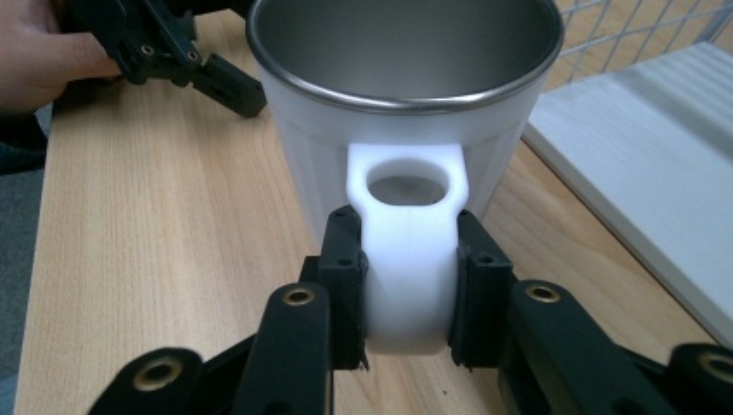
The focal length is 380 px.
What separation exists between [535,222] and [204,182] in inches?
6.76

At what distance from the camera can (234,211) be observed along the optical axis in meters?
0.19

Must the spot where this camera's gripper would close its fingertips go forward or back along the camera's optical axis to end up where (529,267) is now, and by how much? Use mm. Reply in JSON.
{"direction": "forward", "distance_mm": 57}

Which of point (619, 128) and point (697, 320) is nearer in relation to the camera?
point (697, 320)

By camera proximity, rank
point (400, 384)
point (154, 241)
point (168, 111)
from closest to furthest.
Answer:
point (400, 384), point (154, 241), point (168, 111)

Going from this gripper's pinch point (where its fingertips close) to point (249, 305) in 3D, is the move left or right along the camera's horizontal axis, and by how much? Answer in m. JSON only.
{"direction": "left", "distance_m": 0.059}

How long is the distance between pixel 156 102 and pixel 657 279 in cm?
29.3

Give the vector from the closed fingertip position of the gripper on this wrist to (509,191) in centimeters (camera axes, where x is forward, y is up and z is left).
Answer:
(8.3, 1.5, -6.6)

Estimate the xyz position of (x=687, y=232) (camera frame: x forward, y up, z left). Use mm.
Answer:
(162, -11, -139)

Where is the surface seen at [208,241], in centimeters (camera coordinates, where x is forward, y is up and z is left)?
(18.1, -1.6, 7.6)

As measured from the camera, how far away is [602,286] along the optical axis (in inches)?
6.43

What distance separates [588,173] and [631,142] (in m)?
0.04

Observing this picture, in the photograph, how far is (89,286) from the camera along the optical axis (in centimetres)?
16.8

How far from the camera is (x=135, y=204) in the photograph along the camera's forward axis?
0.19 m

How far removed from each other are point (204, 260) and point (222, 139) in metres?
0.08

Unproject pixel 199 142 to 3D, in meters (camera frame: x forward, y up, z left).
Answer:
(0.220, 0.038, 0.098)

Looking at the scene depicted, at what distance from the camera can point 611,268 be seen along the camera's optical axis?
16.8 cm

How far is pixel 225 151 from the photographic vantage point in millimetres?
215

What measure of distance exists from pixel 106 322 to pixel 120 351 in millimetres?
16

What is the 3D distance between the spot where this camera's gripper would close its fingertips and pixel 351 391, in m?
0.07

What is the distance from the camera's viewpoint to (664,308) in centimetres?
15.7

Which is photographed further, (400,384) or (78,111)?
(78,111)

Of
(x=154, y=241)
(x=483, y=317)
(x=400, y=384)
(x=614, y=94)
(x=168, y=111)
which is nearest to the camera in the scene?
(x=483, y=317)

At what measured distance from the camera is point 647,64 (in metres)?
0.23

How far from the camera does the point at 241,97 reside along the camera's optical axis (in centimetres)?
21.6

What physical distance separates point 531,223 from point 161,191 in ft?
0.63

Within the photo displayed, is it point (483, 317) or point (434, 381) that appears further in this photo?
point (434, 381)
